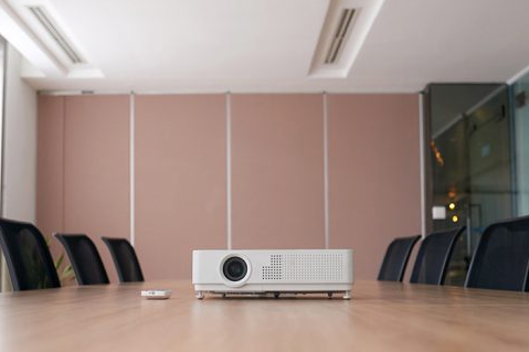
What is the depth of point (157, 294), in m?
1.474
